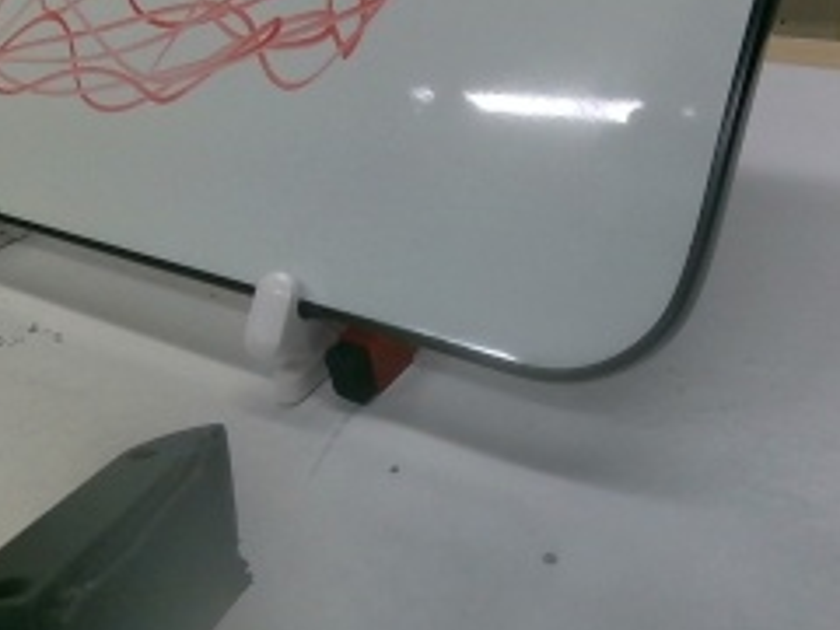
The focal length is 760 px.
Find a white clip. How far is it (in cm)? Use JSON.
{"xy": [288, 341], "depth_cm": 19.6}
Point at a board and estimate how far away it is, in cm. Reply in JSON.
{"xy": [446, 148], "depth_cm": 17.9}
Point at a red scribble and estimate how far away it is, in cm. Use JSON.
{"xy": [113, 47], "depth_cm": 22.7}
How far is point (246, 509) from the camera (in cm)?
18.5
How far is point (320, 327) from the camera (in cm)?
20.3
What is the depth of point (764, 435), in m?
0.190
